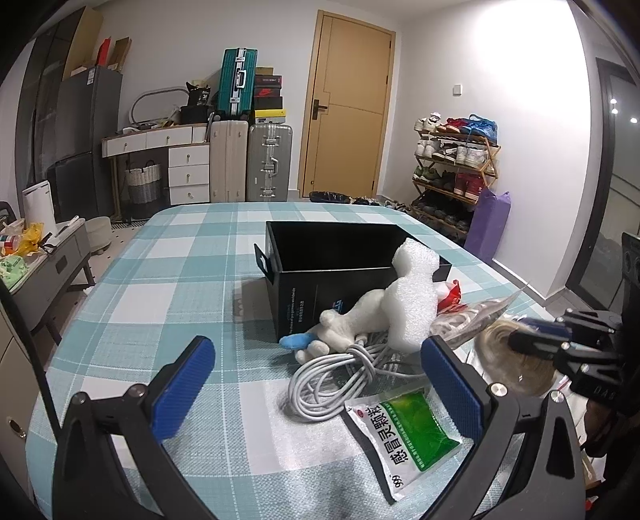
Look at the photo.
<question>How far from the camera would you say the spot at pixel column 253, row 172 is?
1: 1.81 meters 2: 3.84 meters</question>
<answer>1</answer>
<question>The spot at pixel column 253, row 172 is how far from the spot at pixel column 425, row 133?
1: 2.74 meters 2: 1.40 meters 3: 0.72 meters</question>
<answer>2</answer>
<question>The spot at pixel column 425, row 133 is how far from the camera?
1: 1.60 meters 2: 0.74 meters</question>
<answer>1</answer>
